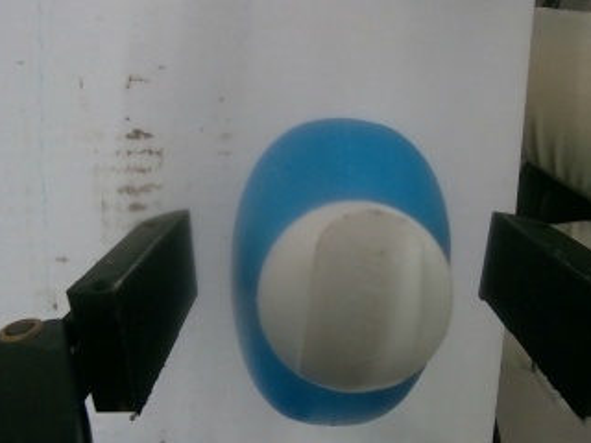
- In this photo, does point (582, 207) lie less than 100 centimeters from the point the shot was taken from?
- yes
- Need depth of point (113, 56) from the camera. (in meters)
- 0.247 meters
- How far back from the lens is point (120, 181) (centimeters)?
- 25.4 centimeters
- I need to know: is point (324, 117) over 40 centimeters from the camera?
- no
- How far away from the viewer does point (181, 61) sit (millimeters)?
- 246 millimeters
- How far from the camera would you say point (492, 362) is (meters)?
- 0.260 meters
